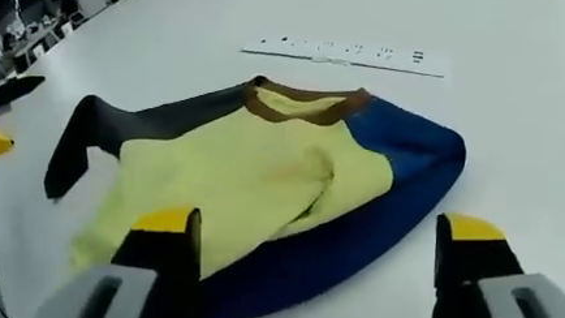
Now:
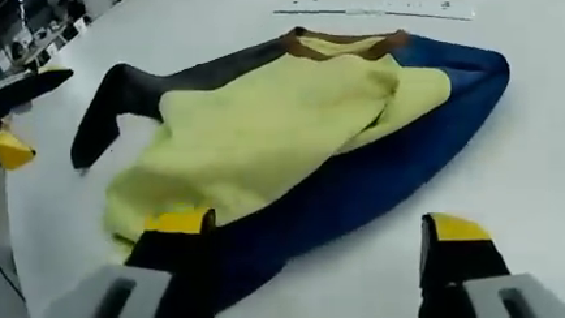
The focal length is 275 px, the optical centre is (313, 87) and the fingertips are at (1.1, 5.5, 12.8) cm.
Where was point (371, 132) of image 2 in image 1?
[304, 222]
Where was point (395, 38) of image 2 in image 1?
[354, 98]
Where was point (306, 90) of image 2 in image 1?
[252, 158]
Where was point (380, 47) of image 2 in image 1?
[336, 110]
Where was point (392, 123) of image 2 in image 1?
[326, 213]
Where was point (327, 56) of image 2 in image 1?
[281, 117]
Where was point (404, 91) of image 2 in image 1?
[341, 177]
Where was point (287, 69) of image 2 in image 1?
[240, 127]
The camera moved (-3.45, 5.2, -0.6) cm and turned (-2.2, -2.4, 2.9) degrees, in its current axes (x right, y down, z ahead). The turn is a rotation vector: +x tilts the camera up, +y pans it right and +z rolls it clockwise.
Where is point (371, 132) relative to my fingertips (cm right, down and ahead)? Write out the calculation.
In image 1: (304, 222)
Lens distortion: too large to triangulate
Depth ~ 16.5 cm
Right of the camera ~ 3.6 cm
Down from the camera ~ 2.8 cm
Offset = (right, down, depth) - fingertips = (3.6, 2.8, 16.5) - (1.1, 5.5, 12.8) = (2.5, -2.7, 3.7) cm
Between the fingers? no
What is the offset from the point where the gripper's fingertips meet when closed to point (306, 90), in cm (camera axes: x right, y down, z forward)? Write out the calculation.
In image 1: (252, 158)
Lens distortion: small
With the camera's turn undone = (252, 158) rotated by (2.2, 2.4, -2.9) degrees = (268, 149)
Parallax in y = 149 - 90 = 59 px
Pixels from centre = 149 - 87 = 62 px
Depth = (focal length * move down - pixels from centre * move ahead) / parallax = (275 * 5.2 - 62 * (-0.6)) / 59 = (1430 - (-37.2)) / 59 = 1467.2 / 59 = 24.9 cm
Right of the camera = (x - centre x) * depth / focal length = (306 - 313) * 24.9 / 275 = -0.6 cm
Down from the camera = (y - centre y) * depth / focal length = (90 - 87) * 24.9 / 275 = 0.3 cm
Offset = (right, down, depth) - fingertips = (-0.6, 0.3, 24.9) - (1.1, 5.5, 12.8) = (-1.7, -5.2, 12.1) cm
Between the fingers? no
